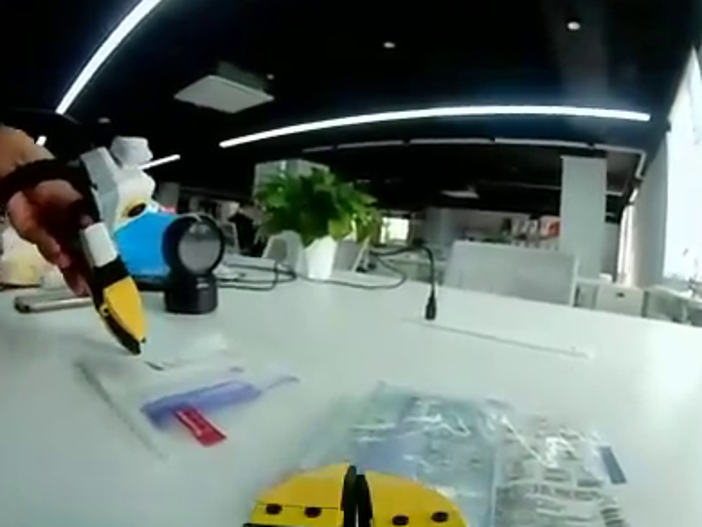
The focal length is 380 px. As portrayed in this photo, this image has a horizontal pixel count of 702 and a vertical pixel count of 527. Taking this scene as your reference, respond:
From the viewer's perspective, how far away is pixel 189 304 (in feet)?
1.590

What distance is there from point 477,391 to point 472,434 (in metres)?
0.106

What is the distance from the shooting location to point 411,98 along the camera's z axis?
3.920m

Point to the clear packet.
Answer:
(186, 396)

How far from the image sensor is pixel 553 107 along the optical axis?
10.422ft

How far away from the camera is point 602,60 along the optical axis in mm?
2417

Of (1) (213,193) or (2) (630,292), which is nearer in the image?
(2) (630,292)

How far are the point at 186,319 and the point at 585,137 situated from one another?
4.953 metres

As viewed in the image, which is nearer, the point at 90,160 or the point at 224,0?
the point at 90,160

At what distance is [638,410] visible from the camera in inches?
8.97

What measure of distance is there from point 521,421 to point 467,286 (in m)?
1.064

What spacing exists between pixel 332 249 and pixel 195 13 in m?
2.943

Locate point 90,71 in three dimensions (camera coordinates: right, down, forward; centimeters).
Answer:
(-279.9, -209.5, 298.7)

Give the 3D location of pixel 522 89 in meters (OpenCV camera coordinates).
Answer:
(1.692, -1.786, 3.269)

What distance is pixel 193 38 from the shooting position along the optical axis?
2982 mm

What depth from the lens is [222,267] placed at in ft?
3.682

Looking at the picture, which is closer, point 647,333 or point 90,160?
point 90,160

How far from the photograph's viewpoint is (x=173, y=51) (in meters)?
3.185
